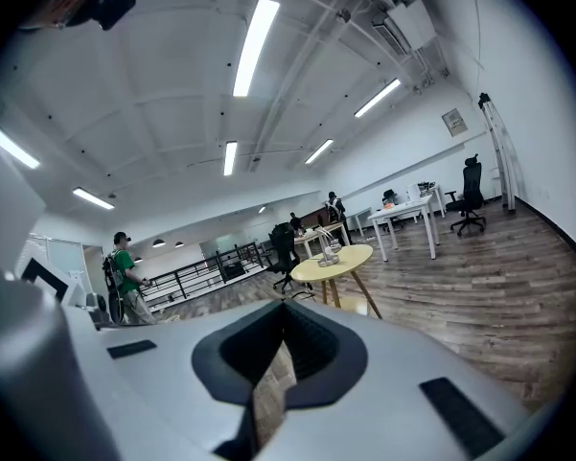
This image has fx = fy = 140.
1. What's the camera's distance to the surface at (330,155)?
About 525.3 centimeters.
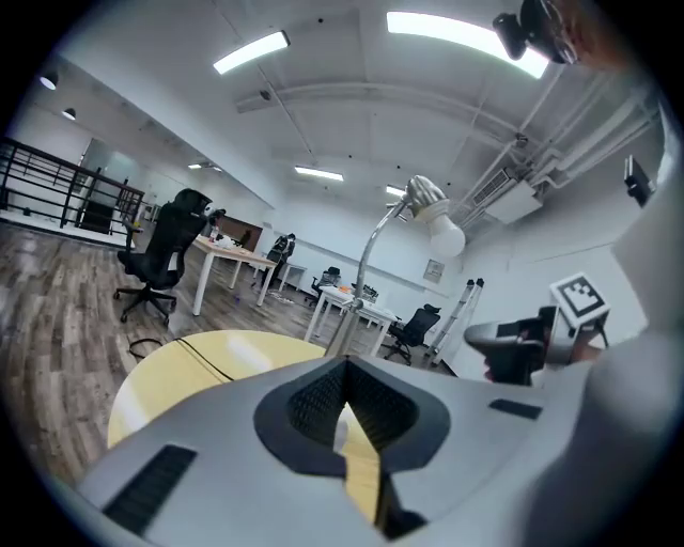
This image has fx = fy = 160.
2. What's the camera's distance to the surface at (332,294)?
About 171.0 centimeters.
